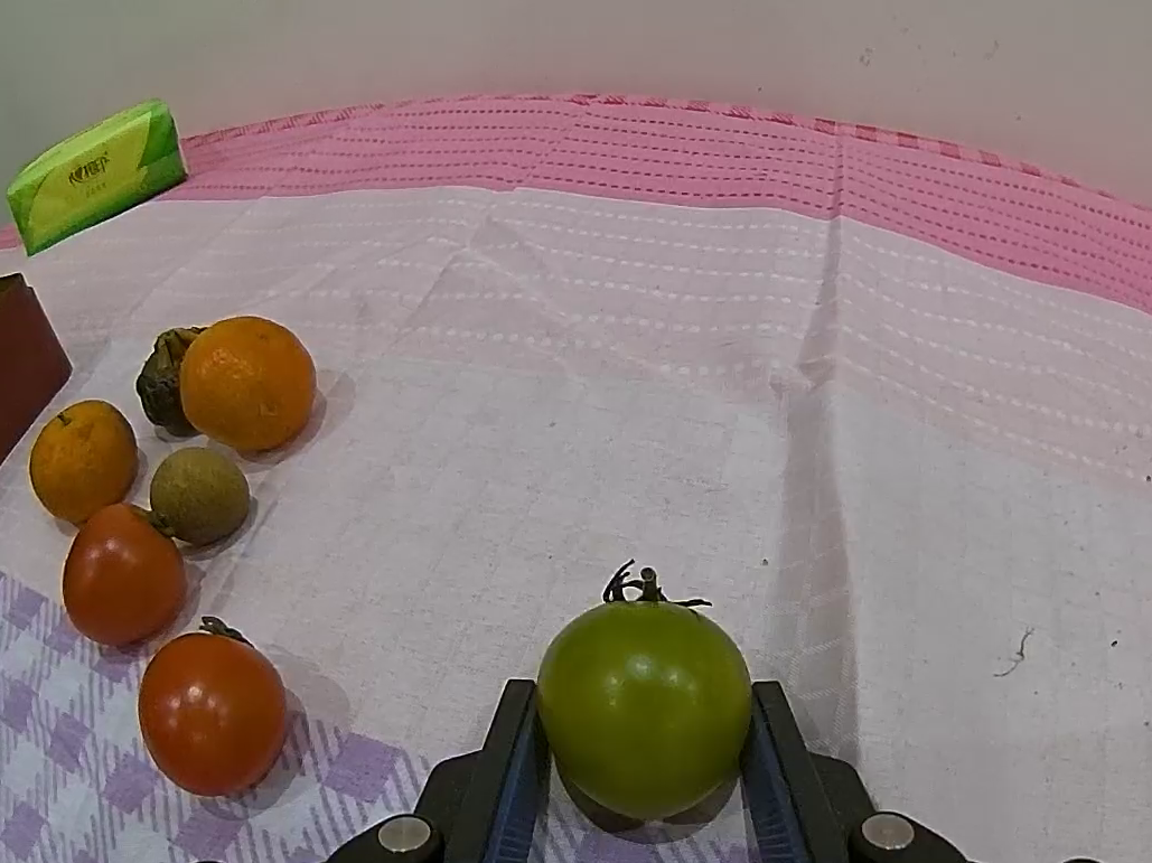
Q1. If a divider were set up midway between the green tomato-like fruit near (639, 683) and the green tissue pack near (116, 162), which compartment would the green tissue pack near (116, 162) end up in, from the camera's view: left or right?
A1. left

Q2. To bring the camera into contact with one of the green tomato-like fruit near (639, 683) or the orange near (247, 369), which needs less travel?
A2. the green tomato-like fruit

Q3. Suppose the green tissue pack near (116, 162) slid a tiny bit right within the picture. Would its on-screen distance from the green tomato-like fruit near (639, 683) grow?
A3. no

Q4. A robot ignoring depth compares the image sizes of the green tissue pack near (116, 162) and the green tomato-like fruit near (639, 683). Would it underestimate or overestimate the true size of the green tissue pack near (116, 162) relative to the green tomato-like fruit near (639, 683)?
A4. underestimate

